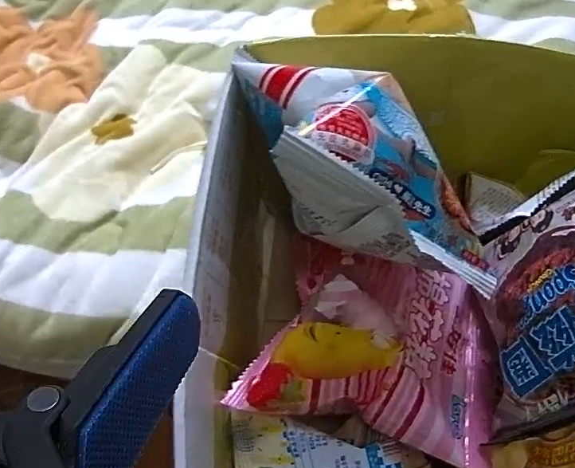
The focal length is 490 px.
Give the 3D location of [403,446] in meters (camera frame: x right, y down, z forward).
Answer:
(0.051, 0.107, 0.223)

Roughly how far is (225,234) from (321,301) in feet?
0.187

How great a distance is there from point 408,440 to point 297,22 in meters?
0.672

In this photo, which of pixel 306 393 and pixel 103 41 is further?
pixel 103 41

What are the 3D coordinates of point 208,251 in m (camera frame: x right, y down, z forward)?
(-0.036, 0.008, 0.221)

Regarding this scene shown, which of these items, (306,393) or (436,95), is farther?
(436,95)

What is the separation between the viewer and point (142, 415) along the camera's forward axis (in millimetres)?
91

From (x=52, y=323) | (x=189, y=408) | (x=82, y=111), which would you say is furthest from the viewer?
(x=82, y=111)

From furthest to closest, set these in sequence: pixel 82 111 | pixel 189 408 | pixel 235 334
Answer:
pixel 82 111, pixel 235 334, pixel 189 408

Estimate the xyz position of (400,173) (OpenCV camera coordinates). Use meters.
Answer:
(0.044, -0.024, 0.188)

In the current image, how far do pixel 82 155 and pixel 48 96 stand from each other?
13.7cm

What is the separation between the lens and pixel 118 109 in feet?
2.148

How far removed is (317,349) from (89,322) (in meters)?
0.390

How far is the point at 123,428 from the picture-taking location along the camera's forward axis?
8.4 cm

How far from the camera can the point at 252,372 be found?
22.4cm

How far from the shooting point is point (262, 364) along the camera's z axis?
0.223m

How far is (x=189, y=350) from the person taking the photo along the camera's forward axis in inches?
4.44

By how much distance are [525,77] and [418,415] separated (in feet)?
0.718

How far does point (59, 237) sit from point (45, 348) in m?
0.134

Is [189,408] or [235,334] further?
[235,334]

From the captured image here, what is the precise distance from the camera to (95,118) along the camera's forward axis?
2.128 feet

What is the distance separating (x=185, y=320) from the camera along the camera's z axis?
112mm

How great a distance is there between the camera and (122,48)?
0.705m
